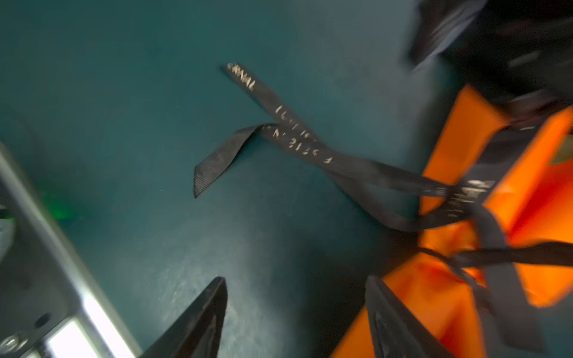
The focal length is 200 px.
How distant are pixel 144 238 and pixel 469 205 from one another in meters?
0.301

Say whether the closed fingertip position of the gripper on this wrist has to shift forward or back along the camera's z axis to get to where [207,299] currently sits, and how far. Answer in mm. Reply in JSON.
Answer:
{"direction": "back", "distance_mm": 18}

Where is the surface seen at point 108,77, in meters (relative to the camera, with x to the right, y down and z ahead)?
(-0.218, -0.107, 0.238)

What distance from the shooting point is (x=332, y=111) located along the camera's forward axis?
10.56 inches

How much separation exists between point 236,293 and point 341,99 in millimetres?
251

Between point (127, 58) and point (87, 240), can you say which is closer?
point (87, 240)

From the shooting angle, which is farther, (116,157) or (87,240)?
(116,157)

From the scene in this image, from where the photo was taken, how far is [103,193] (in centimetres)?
20.1

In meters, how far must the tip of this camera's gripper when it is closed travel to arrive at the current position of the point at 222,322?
0.031

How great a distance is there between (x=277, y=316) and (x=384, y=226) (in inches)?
5.68

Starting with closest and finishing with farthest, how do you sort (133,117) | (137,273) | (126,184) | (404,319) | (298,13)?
1. (404,319)
2. (137,273)
3. (126,184)
4. (133,117)
5. (298,13)

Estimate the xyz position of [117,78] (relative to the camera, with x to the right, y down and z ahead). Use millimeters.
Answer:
(-208, -107, 240)

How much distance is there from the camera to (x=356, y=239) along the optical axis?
0.729 ft

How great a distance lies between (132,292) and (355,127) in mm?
290

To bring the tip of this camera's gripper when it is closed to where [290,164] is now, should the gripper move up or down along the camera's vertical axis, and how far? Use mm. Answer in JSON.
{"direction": "up", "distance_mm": 61}

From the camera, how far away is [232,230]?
207mm

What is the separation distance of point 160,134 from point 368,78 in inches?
11.18

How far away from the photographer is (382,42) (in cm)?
32.0

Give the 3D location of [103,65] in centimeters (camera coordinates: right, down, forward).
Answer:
(-22.8, -12.3, 24.2)

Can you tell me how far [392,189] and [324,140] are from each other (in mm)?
100

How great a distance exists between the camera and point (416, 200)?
0.245 m

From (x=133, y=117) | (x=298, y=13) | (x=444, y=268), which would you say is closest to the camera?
(x=444, y=268)

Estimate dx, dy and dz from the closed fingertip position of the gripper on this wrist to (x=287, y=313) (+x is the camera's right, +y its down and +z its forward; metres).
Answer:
(-0.002, 0.074, 0.097)

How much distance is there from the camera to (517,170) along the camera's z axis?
0.587 feet

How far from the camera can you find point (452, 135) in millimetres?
245

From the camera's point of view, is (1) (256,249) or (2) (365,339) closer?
(2) (365,339)

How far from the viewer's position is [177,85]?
0.812 feet
